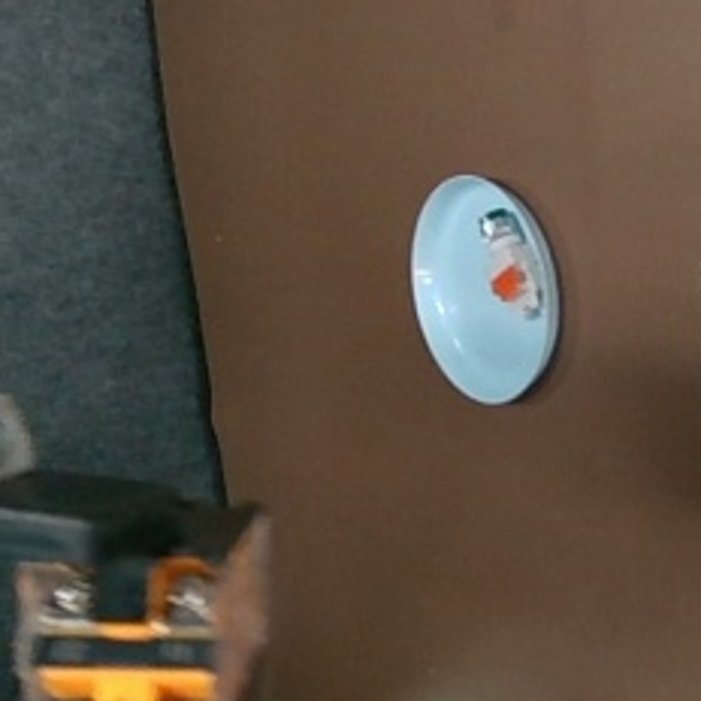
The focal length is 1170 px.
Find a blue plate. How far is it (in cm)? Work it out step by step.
Location: (484, 267)
Endpoints: (484, 179), (484, 400)
Apparent size = 400 - 179 = 221 px
True size: about 18.1 cm
Depth = focal length * true size / apparent size = 1170 * 18.1 / 221 = 95.8 cm
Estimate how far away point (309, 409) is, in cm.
128.6
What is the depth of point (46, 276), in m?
1.411
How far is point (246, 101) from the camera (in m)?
1.257
